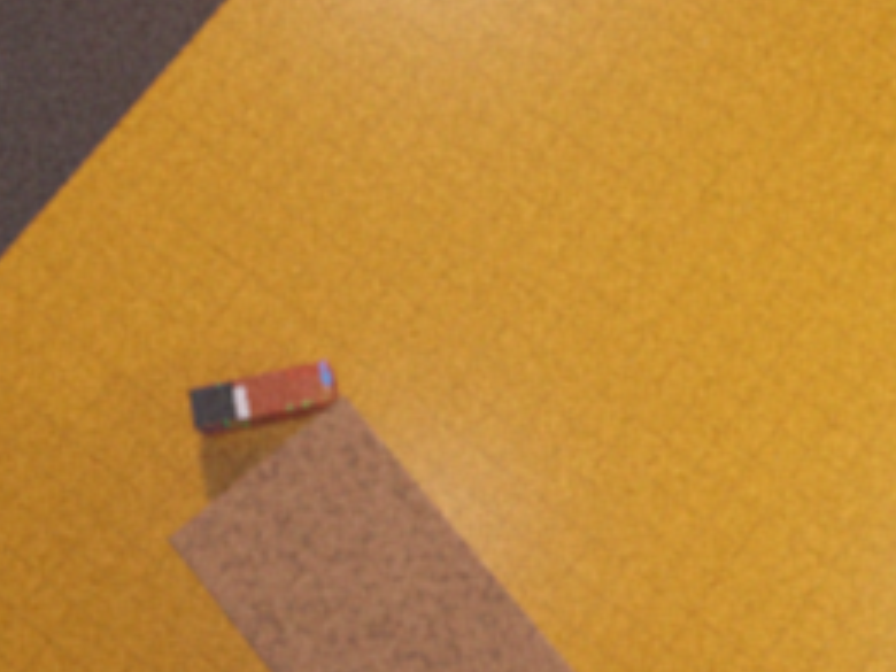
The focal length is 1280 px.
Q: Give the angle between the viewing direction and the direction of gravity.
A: 14°
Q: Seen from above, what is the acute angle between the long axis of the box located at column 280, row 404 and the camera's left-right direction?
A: 11°
